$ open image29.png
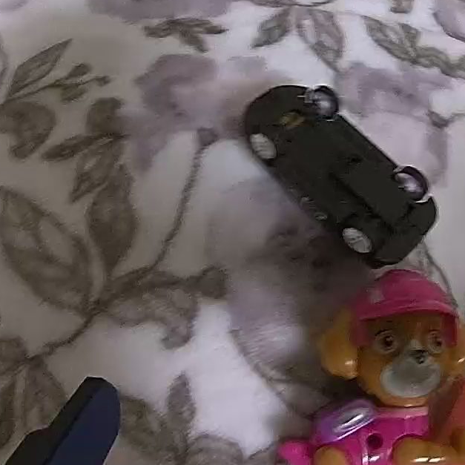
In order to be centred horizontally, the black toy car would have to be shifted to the left.
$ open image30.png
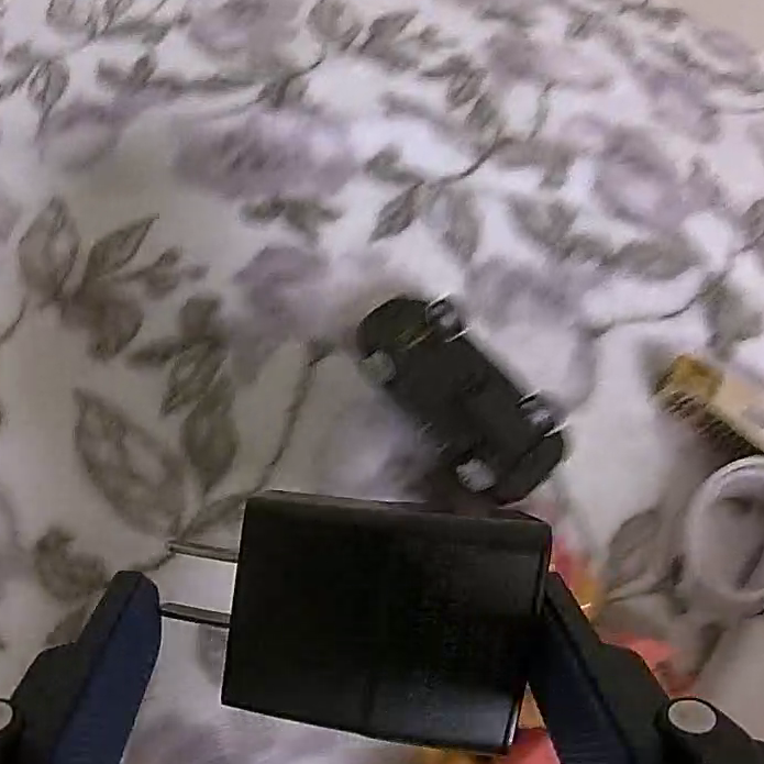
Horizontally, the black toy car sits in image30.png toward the right.
